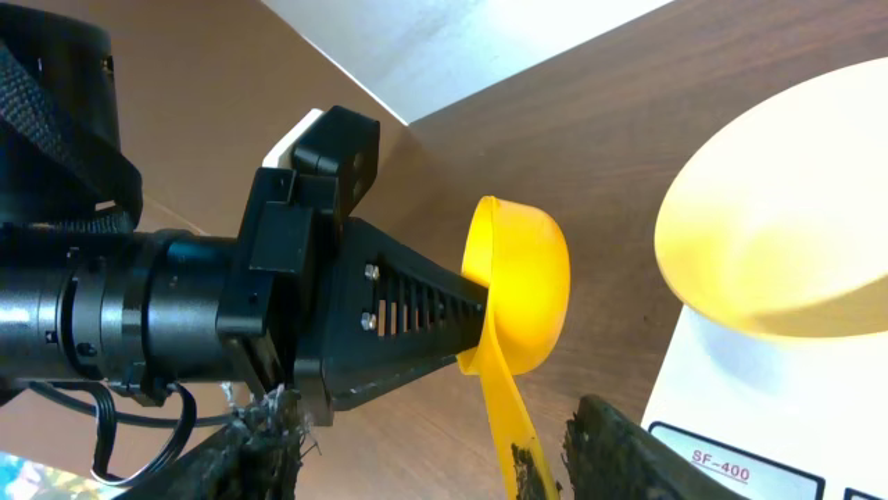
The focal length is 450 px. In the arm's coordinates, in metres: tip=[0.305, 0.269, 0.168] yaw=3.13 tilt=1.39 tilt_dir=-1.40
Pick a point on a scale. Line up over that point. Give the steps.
Scale: pixel (769, 404)
Going straight down, the gripper lands at: (507, 452)
Error right in the picture ≈ 0.039 m
Error up in the picture ≈ 0.052 m
Picture right, in the arm's axes = (cos(yaw), sin(yaw)) = (cos(3.13), sin(3.13)) = (-1.000, 0.012)
Picture up, in the arm's axes = (-sin(yaw), cos(yaw)) = (-0.012, -1.000)
Move = error right × picture right + error up × picture up = 0.039 × (-1.000, 0.012) + 0.052 × (-0.012, -1.000) = (-0.040, -0.052) m
Goal = tip + move = (0.305, 0.269) + (-0.040, -0.052) = (0.265, 0.217) m
Distance to move = √((-0.040)² + (-0.052)²) = 0.066 m
Lined up before moving (within 0.02 m)? 0.066 ≥ 0.02, so no
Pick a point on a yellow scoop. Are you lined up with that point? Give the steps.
Yellow scoop: pixel (516, 263)
Going straight down, the gripper lands at: (507, 452)
Error right in the picture ≈ 0.009 m
Error up in the picture ≈ 0.062 m
Picture right, in the arm's axes = (cos(yaw), sin(yaw)) = (cos(3.13), sin(3.13)) = (-1.000, 0.012)
Picture up, in the arm's axes = (-sin(yaw), cos(yaw)) = (-0.012, -1.000)
Move = error right × picture right + error up × picture up = 0.009 × (-1.000, 0.012) + 0.062 × (-0.012, -1.000) = (-0.010, -0.062) m
Goal = tip + move = (0.305, 0.269) + (-0.010, -0.062) = (0.295, 0.207) m
Distance to move = √((-0.010)² + (-0.062)²) = 0.063 m
Lined up (within 0.02 m)? 0.063 ≥ 0.02, so no
